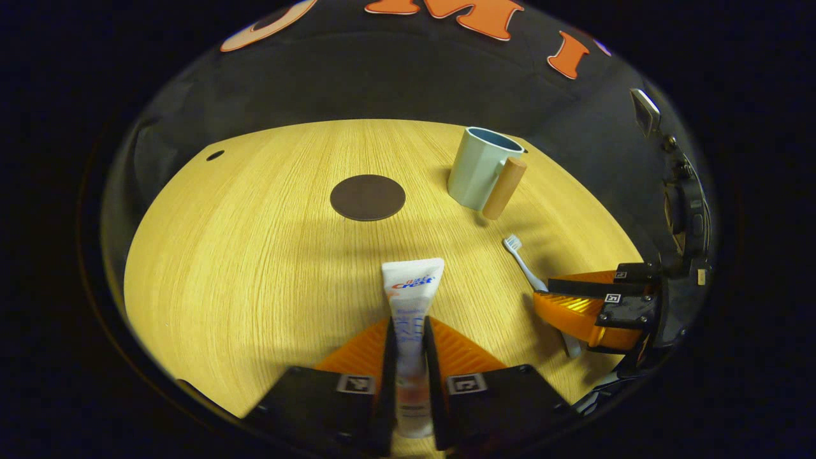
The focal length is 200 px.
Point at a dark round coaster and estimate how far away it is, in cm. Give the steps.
Position in the image: (366, 198)
Opposite edges: (330, 197), (405, 197)
Apparent span = 405 - 330 = 75 px
Real span ≈ 9.9 cm
Distance = focal length * real span / apparent span = 200 * 9.9 / 75 = 26.4 cm
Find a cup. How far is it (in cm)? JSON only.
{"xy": [488, 153], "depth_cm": 20.6}
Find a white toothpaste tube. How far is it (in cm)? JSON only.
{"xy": [412, 278], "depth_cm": 16.7}
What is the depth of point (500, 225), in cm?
25.8
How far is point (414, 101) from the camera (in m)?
0.50
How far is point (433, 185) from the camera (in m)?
0.30
